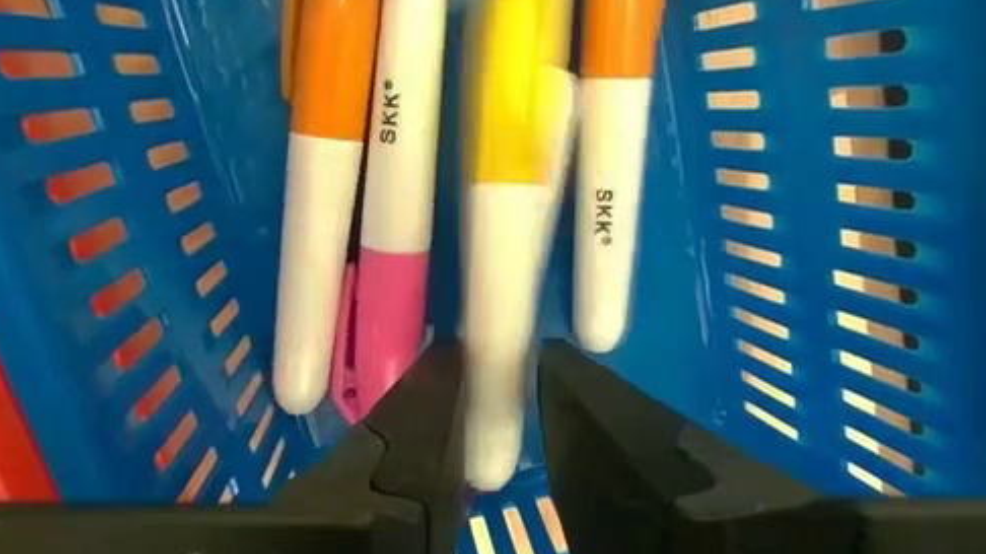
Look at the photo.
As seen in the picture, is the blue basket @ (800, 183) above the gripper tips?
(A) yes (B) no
A
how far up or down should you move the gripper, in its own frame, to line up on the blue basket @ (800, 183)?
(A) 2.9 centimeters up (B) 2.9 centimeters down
A
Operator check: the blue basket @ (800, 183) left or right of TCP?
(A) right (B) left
A
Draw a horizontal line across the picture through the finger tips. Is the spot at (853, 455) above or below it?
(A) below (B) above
A
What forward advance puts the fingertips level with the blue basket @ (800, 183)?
0.6 centimeters.
